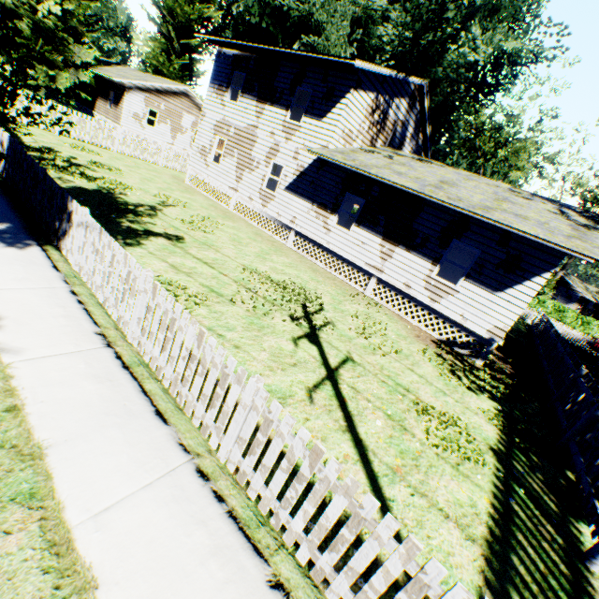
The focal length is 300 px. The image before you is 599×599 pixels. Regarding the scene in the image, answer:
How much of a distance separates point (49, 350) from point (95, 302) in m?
1.44

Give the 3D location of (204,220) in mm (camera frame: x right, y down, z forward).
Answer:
(-4327, -3602, 13641)

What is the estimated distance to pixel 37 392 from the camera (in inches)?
135

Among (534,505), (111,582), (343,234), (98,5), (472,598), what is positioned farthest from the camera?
(98,5)

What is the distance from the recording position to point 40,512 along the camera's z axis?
252 centimetres

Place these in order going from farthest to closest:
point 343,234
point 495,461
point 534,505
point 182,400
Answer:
1. point 343,234
2. point 495,461
3. point 534,505
4. point 182,400

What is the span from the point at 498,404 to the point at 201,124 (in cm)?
2118

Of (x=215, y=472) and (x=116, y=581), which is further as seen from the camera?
(x=215, y=472)

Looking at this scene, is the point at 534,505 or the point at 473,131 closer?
the point at 534,505

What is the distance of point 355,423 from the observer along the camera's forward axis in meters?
5.30

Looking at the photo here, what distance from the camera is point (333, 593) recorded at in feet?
9.11

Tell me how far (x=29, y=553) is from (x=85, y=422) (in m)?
1.24

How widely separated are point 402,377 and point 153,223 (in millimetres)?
9507

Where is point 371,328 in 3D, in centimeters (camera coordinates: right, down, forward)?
(237, 94, 991)

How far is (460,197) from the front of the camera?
10688 millimetres

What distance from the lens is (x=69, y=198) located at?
19.3ft

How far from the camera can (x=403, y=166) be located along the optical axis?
1362 centimetres

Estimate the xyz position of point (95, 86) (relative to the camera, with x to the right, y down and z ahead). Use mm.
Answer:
(-19414, -20306, 28562)

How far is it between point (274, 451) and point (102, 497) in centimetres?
163

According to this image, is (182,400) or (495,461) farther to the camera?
(495,461)

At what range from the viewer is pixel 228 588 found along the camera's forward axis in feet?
8.44

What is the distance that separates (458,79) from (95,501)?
104 ft

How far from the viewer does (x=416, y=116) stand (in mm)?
18047
